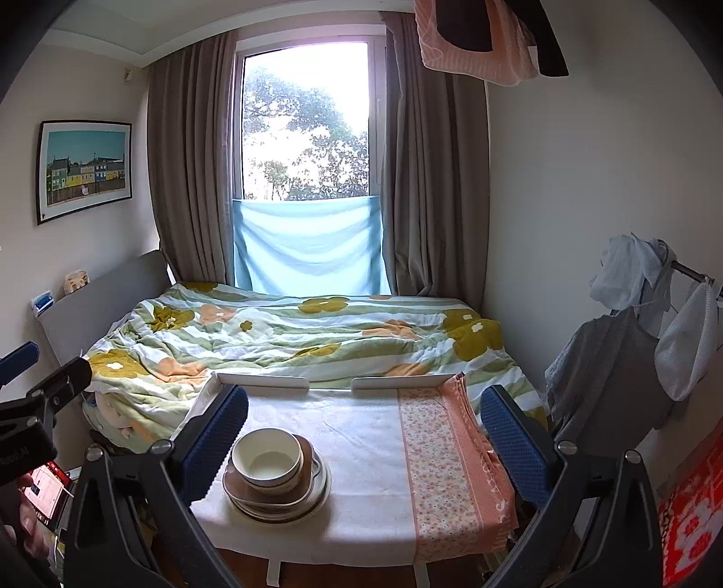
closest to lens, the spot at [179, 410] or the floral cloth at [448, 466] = the floral cloth at [448, 466]
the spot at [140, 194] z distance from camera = 112.3 cm
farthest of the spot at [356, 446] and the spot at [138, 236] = the spot at [138, 236]
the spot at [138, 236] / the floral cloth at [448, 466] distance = 176.9 cm
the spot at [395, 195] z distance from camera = 137.7 cm
